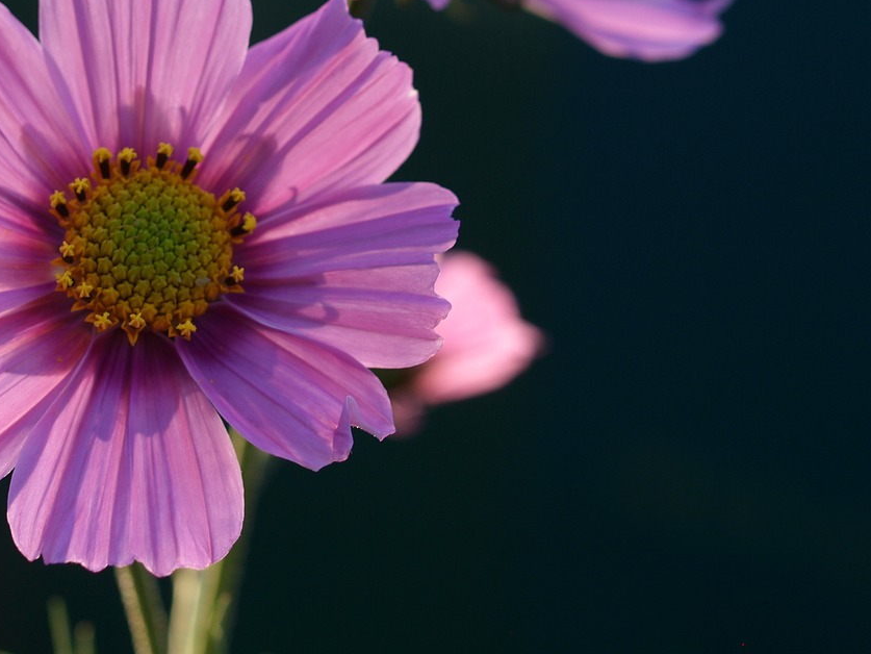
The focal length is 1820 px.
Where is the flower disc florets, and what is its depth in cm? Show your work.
Pixel: (146, 243)
Opposite edges: (50, 205), (242, 274)
Size in pixels = √((242 - 50)² + (274 - 205)²) = 204 px
Actual size ≈ 1.6 cm
Depth = focal length × actual size / size in pixels = 1820 × 1.6 / 204 = 14.3 cm
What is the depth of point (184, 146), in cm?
14.6
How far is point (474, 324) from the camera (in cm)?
20.1
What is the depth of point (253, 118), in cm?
14.3
